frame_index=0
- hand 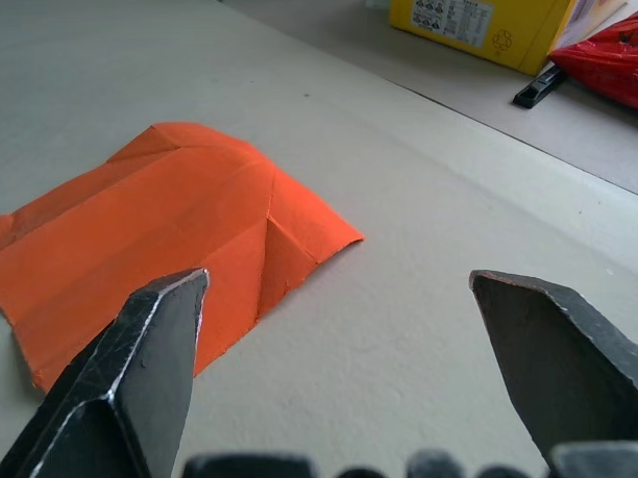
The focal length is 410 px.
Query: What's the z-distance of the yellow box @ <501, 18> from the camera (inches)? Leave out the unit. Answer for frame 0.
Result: 11.4
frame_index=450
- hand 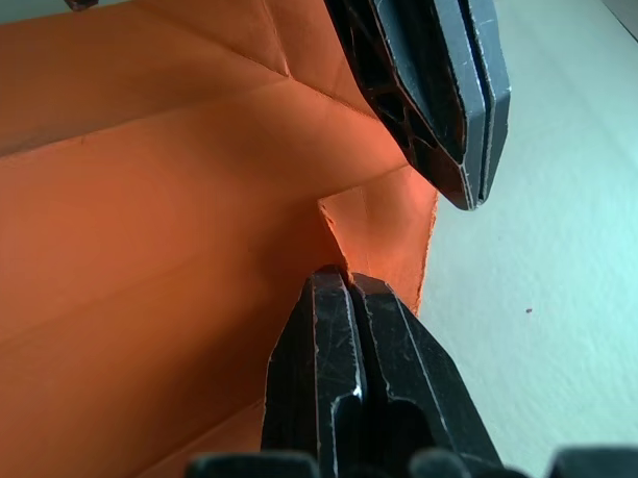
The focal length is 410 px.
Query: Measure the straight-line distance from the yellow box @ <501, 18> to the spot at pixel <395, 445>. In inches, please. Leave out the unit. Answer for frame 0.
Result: 11.6
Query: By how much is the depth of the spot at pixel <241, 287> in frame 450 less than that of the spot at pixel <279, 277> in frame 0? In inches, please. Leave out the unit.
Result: 3.2
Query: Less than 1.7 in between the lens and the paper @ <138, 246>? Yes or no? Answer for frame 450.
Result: no
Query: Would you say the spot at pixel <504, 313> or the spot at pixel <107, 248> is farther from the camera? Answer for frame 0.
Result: spot at pixel <107, 248>
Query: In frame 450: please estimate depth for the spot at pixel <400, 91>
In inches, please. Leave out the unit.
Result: 3.5
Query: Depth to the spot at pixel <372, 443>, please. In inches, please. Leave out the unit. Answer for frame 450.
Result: 2.5
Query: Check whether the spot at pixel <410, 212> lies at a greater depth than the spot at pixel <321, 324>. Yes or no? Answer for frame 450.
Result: yes
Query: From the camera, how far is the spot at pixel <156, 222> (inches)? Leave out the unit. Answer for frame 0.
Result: 7.7
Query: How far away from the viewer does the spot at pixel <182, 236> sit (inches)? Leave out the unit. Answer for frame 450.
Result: 4.0
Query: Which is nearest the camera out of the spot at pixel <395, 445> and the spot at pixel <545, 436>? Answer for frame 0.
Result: spot at pixel <545, 436>
